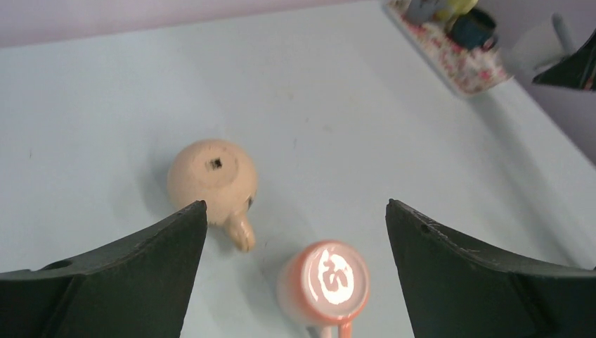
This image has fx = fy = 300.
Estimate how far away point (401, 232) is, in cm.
12.7
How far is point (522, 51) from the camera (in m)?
0.566
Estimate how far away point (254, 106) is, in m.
0.478
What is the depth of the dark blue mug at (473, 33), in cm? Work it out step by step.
Actual size ≈ 9.2 cm
Endpoints: (461, 46), (490, 17)
Apparent size = √((490 − 461)² + (46 − 17)²) = 41 px
Distance = focal length × actual size / apparent size = 300 × 9.2 / 41 = 67.3 cm
